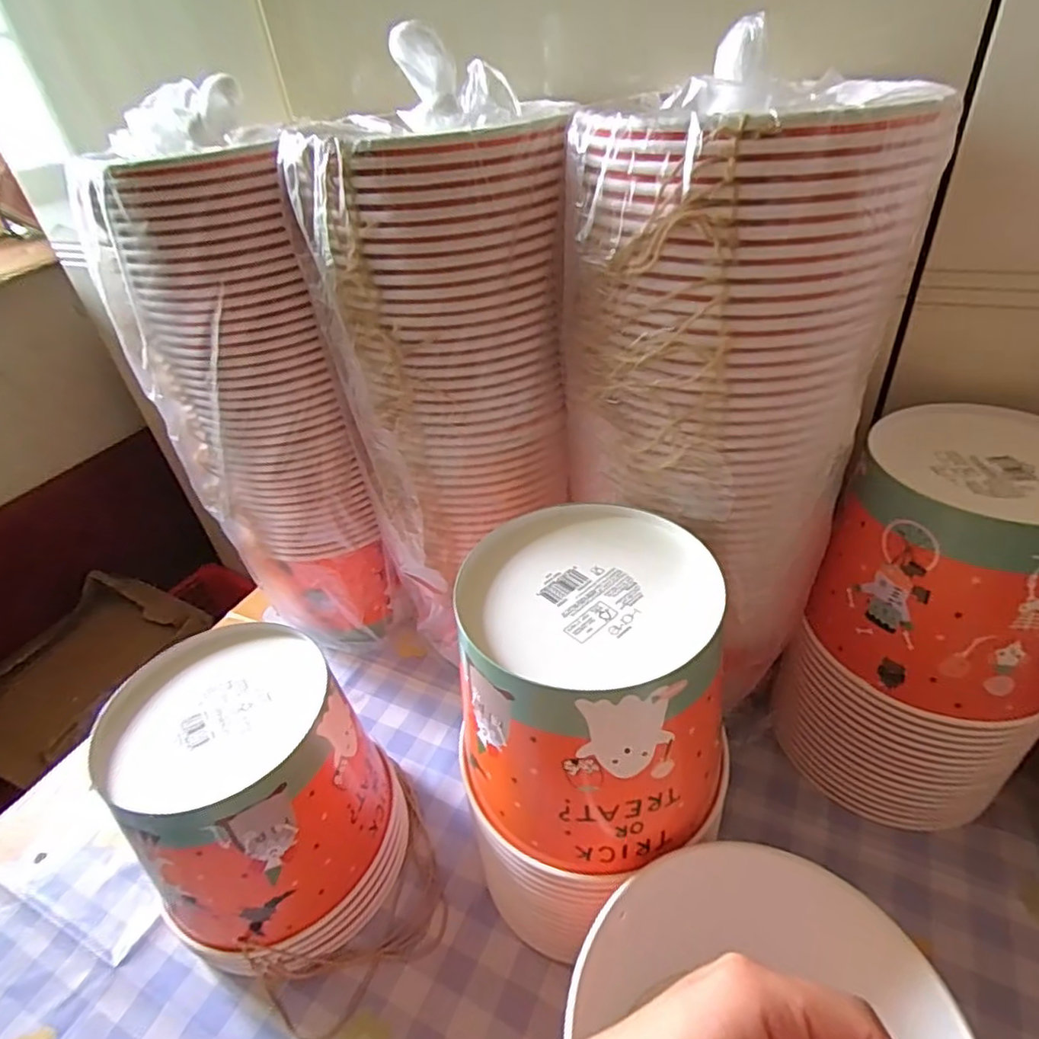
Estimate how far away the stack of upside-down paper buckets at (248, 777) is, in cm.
39.7
